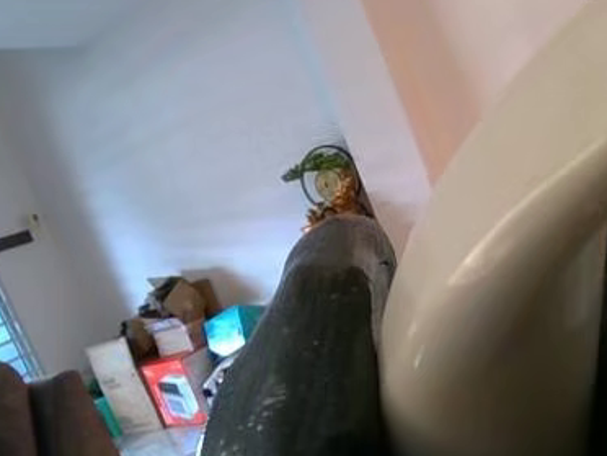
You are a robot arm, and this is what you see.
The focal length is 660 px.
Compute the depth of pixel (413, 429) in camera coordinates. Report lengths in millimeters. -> 60 mm
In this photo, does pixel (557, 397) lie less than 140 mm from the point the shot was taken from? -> Yep
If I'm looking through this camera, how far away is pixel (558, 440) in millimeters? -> 57 mm
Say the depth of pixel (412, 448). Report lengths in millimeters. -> 61 mm
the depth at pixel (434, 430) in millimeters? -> 59 mm
